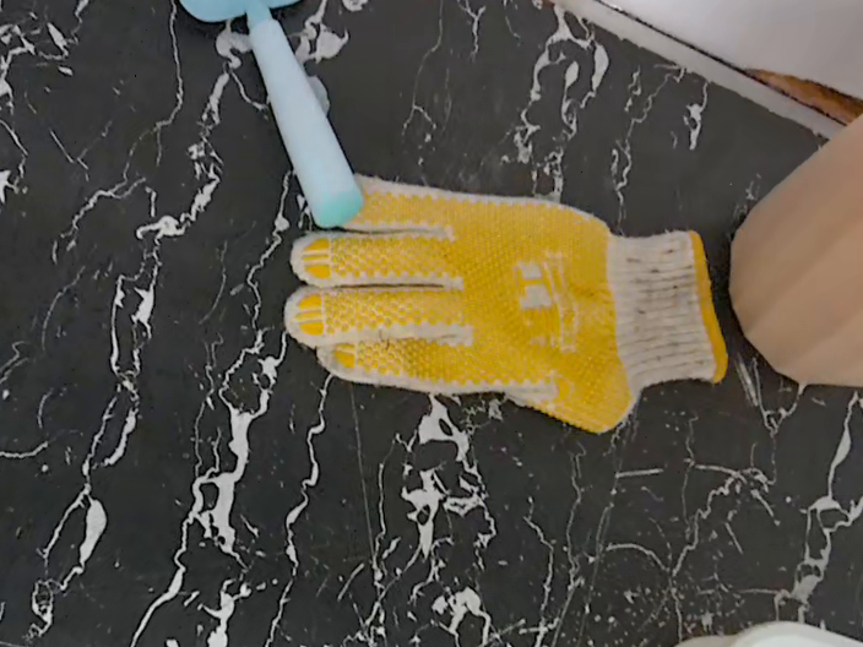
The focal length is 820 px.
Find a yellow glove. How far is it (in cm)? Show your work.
Pixel: (463, 289)
Endpoints: (292, 257), (724, 348)
Size in the image = √((724 − 292)² + (348 − 257)²) = 441 px
Actual size ≈ 23.5 cm
Depth = focal length × actual size / size in the image = 820 × 23.5 / 441 = 43.7 cm
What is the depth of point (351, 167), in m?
0.422
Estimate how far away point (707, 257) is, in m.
0.460
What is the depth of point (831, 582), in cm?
45.0
